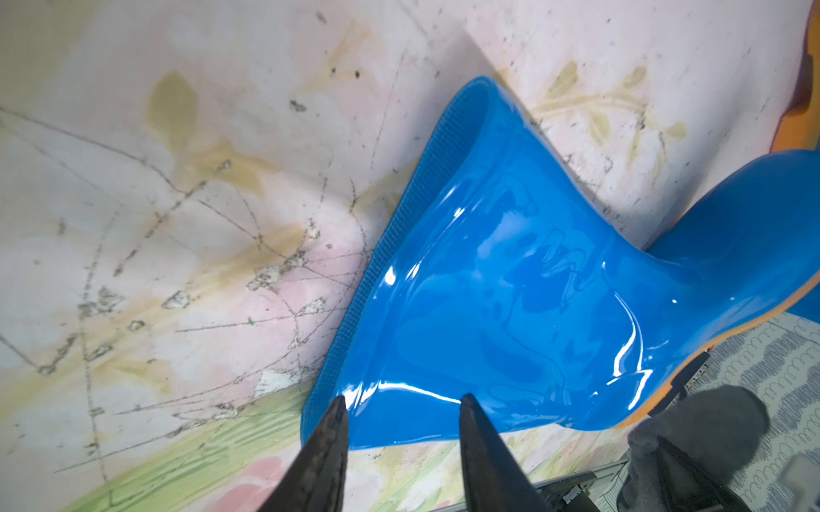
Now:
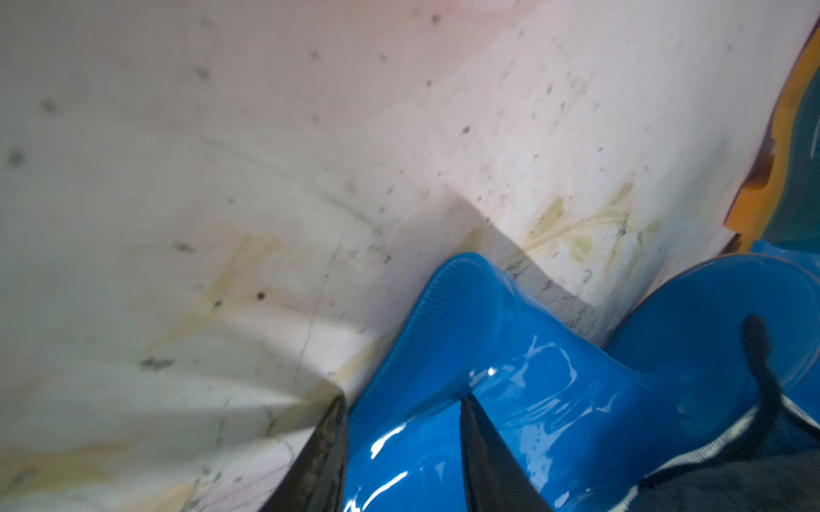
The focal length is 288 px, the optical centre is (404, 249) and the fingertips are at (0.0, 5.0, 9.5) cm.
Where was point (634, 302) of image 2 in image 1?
[662, 222]
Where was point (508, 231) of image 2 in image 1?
[529, 81]
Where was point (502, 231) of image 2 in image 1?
[524, 80]
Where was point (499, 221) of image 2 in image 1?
[522, 68]
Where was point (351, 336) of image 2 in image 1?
[410, 139]
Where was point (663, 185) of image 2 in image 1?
[681, 82]
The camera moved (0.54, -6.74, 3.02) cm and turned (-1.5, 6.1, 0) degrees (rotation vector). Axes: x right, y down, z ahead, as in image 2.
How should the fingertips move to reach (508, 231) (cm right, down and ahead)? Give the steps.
Match in image 1: (529, 81)
Lens distortion: small, but non-square pixels can throw off triangulation
Estimated depth ≈ 10.1 cm
Right of the camera = (x - centre x) * depth / focal length = (508 - 404) * 10.1 / 288 = 3.6 cm
Down from the camera = (y - centre y) * depth / focal length = (231 - 249) * 10.1 / 288 = -0.6 cm
Offset = (right, down, depth) - fingertips = (3.6, -0.6, 10.1) - (0.0, 5.0, 9.5) = (3.6, -5.6, 0.6) cm
If I closed now, would that point be between the fingertips? no
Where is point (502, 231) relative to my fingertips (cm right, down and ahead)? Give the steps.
Match in image 1: (524, 80)
Lens distortion: small, but non-square pixels can throw off triangulation
Estimated depth ≈ 10.0 cm
Right of the camera = (x - centre x) * depth / focal length = (502 - 404) * 10.0 / 288 = 3.4 cm
Down from the camera = (y - centre y) * depth / focal length = (231 - 249) * 10.0 / 288 = -0.6 cm
Offset = (right, down, depth) - fingertips = (3.4, -0.6, 10.0) - (0.0, 5.0, 9.5) = (3.4, -5.6, 0.5) cm
If I closed now, would that point be between the fingertips? no
